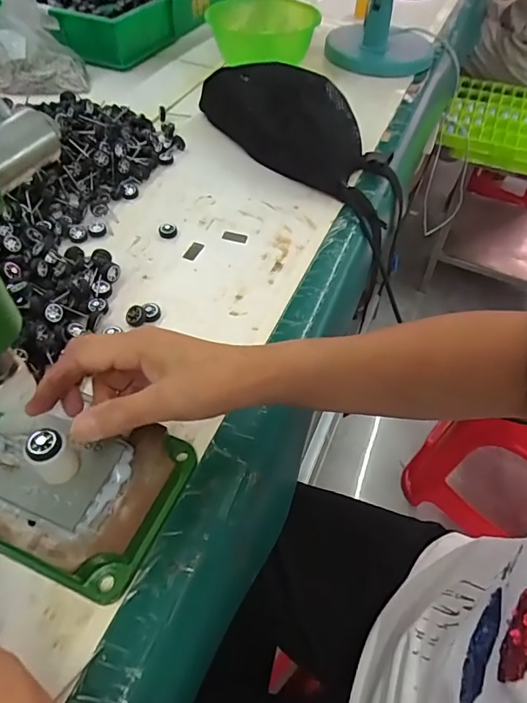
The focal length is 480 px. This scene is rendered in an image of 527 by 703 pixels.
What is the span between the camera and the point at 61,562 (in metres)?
0.303

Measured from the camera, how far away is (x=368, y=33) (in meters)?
0.860

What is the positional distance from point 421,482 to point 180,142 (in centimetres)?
92.2

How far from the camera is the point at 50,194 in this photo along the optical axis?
540 millimetres

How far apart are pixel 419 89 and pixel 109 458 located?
0.804m

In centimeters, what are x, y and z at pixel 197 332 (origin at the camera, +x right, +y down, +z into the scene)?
(-6.4, -1.9, 46.4)

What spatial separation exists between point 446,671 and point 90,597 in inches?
8.82

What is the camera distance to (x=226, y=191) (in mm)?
595

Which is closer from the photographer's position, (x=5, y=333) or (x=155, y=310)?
(x=5, y=333)

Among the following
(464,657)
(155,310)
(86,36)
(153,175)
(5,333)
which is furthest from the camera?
(86,36)

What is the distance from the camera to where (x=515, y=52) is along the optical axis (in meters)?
1.494

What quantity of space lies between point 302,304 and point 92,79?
1.947 ft

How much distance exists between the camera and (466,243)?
5.243 feet

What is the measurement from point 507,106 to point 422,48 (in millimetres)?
675

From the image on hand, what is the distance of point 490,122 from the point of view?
1277 mm

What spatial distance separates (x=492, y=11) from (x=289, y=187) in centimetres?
163.0

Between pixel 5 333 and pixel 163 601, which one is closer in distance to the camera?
pixel 5 333

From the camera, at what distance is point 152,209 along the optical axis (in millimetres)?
571

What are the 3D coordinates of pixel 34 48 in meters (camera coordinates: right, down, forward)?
(-0.363, -0.481, 0.747)

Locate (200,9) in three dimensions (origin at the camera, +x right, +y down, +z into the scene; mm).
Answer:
(-124, -668, 909)

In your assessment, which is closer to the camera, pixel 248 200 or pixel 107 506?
pixel 107 506

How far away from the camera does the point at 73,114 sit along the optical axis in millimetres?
582

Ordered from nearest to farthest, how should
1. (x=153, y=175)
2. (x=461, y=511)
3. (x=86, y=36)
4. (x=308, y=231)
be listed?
(x=308, y=231)
(x=153, y=175)
(x=86, y=36)
(x=461, y=511)
